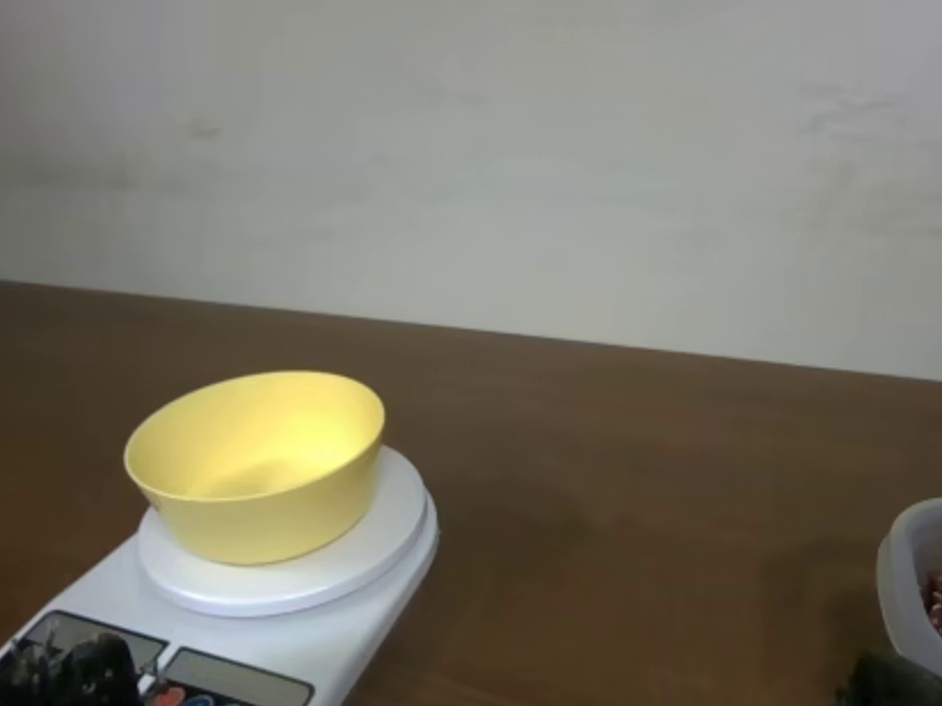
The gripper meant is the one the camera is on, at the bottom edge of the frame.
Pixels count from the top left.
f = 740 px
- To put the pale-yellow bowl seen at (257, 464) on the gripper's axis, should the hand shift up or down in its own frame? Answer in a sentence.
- Go down.
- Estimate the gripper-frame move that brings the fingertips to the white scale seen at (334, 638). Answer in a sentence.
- Move 70 millimeters to the left, 148 millimeters down and 174 millimeters forward.
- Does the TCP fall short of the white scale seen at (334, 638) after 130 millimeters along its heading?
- Yes.
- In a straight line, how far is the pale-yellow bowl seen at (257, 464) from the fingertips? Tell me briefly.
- Something like 334 millimeters.
